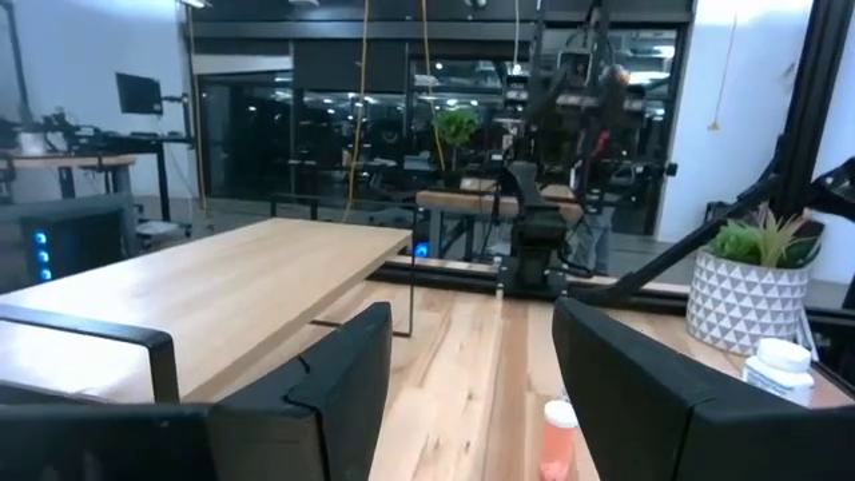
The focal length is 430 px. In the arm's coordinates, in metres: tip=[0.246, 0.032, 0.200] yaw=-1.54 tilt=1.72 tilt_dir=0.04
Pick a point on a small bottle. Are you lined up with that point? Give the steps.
Small bottle: at (776, 368)
Going straight down, the gripper lands: below the image
Error right in the image ~ 0.330 m
Error up in the image ~ 0.274 m
Image right, in the arm's axes = (cos(yaw), sin(yaw)) = (cos(-1.54), sin(-1.54)) = (0.031, -1.000)
Image up, in the arm's axes = (-sin(yaw), cos(yaw)) = (1.000, 0.031)
Move = error right * image right + error up * image up = 0.330 * (0.031, -1.000) + 0.274 * (1.000, 0.031) = (0.284, -0.322) m
New position = tip + move = (0.246, 0.032) + (0.284, -0.322) = (0.530, -0.290) m
Length of the move = sqrt(0.284**2 + (-0.322)**2) = 0.429 m
Lined up (within 0.02 m)? 0.429 >= 0.02, so no
